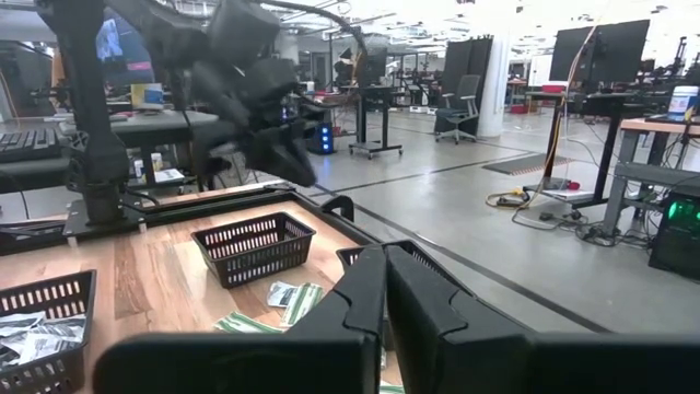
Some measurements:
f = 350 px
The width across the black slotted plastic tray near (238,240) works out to 15.4cm.
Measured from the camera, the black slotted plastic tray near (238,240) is 58.2cm away.
